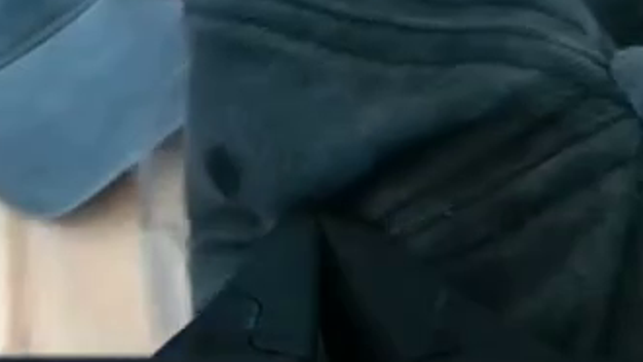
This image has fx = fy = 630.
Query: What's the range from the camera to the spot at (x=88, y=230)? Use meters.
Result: 0.30 m
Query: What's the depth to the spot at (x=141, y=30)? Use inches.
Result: 12 in
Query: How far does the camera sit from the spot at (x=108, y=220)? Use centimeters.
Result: 30 cm
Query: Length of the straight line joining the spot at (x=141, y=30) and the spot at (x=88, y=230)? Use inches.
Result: 4 in
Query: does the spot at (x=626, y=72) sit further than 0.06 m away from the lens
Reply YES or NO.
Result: YES
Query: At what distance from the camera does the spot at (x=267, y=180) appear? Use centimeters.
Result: 12 cm
